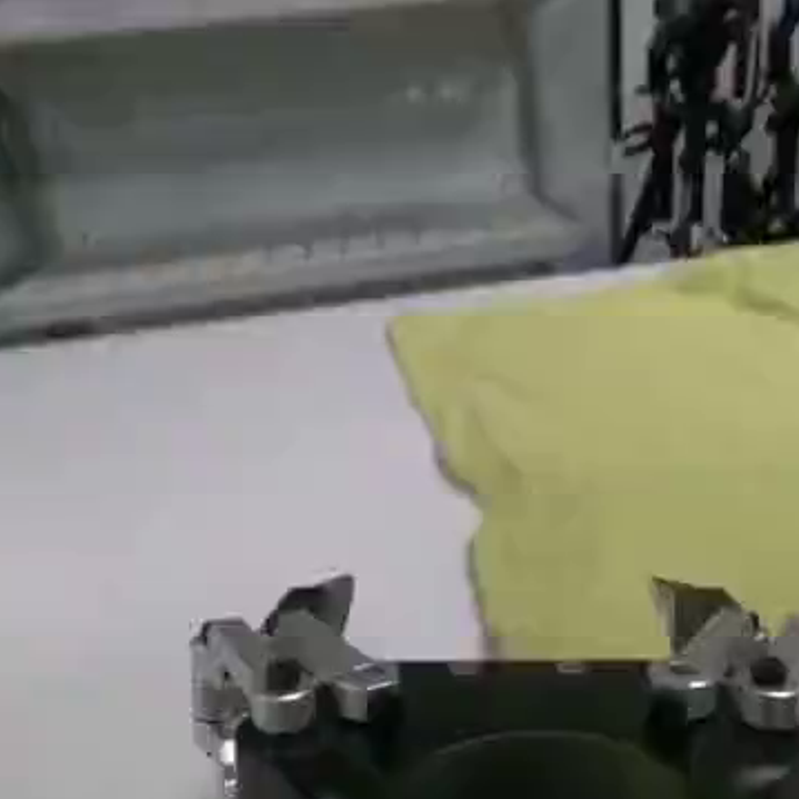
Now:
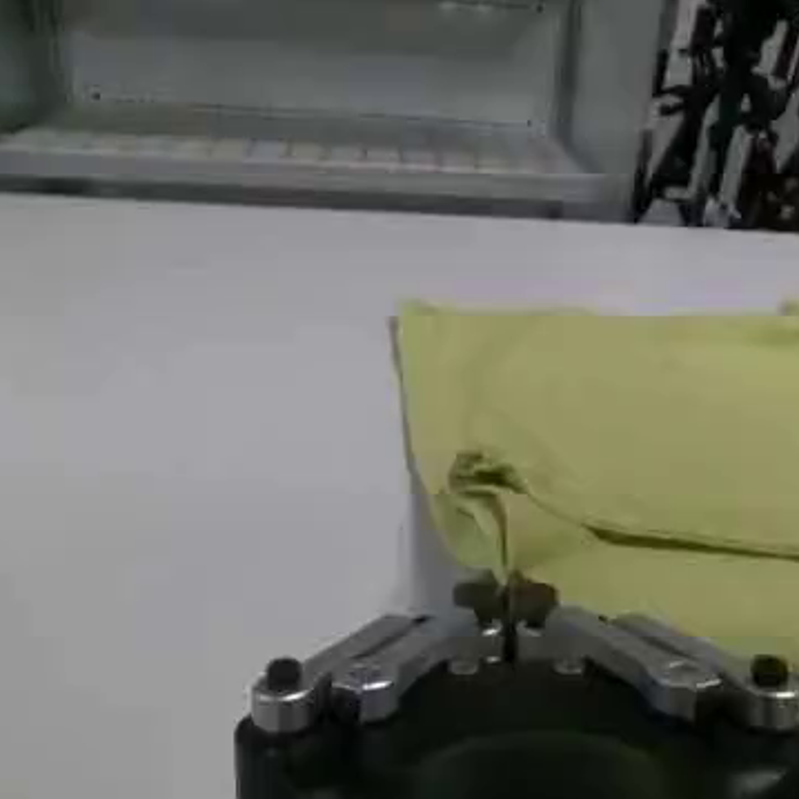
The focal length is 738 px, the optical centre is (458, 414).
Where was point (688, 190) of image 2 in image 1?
[671, 221]
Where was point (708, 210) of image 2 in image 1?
[695, 237]
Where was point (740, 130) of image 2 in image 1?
[710, 154]
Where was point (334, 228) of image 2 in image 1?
[311, 326]
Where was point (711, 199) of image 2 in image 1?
[695, 226]
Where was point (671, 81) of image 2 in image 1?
[631, 121]
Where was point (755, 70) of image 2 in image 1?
[714, 94]
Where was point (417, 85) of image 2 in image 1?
[388, 172]
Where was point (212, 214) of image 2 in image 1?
[189, 335]
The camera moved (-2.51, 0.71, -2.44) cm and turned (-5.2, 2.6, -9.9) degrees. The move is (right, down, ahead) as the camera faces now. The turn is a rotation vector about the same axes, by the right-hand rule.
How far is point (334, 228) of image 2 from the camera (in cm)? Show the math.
Match in image 1: (311, 326)
Lens distortion: small
Corrected for the turn = (311, 326) rotated by (5.2, -2.6, 9.9) degrees = (297, 229)
Disparity in x = 297 − 334 = -37 px
Pixels from centre = 297 − 458 = -161 px
Depth = (focal length × move right − pixels from centre × move ahead) ÷ disparity = (738 × (-2.51) − (-161) × (-2.44)) ÷ (-37) = (-1852.38 − 392.84) ÷ (-37) = -2245.22 ÷ (-37) = 60.7 cm
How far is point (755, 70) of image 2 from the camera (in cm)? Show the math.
Match in image 1: (714, 94)
Lens distortion: small
Corrected for the turn = (714, 94) rotated by (5.2, -2.6, 9.9) degrees = (745, 66)
Disparity in x = 745 − 755 = -10 px
Pixels from centre = 745 − 458 = 287 px
Depth = (focal length × move right − pixels from centre × move ahead) ÷ disparity = (738 × (-2.51) − 287 × (-2.44)) ÷ (-10) = (-1852.38 − (-700.28)) ÷ (-10) = -1152.1 ÷ (-10) = 115.2 cm
